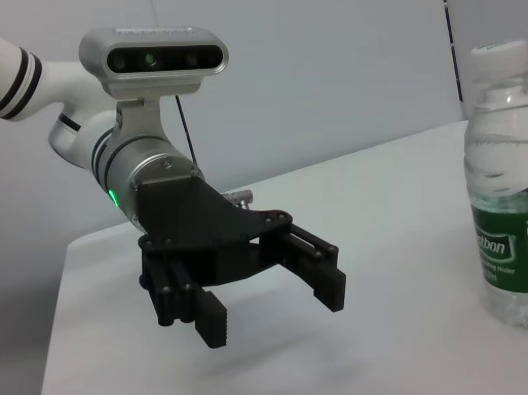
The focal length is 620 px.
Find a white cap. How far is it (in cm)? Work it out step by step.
Pixel: (499, 61)
Opposite edges: (497, 43), (506, 77)
Apparent size = √((506 − 497)² + (77 − 43)²) = 35 px
True size ≈ 2.1 cm
Depth = focal length × true size / apparent size = 620 × 2.1 / 35 = 37.2 cm
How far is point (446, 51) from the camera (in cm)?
90.0
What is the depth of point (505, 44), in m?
0.363
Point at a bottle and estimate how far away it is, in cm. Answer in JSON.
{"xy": [518, 176], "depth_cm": 36.5}
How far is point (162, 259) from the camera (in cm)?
32.0
